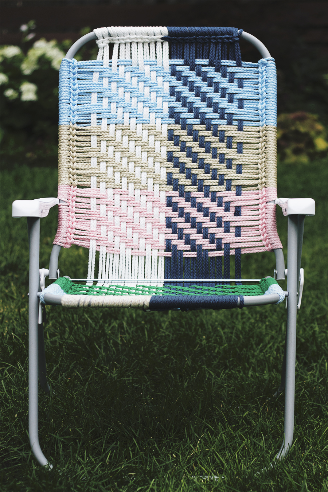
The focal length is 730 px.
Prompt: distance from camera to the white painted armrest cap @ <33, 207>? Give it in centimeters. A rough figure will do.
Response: roughly 146 centimeters

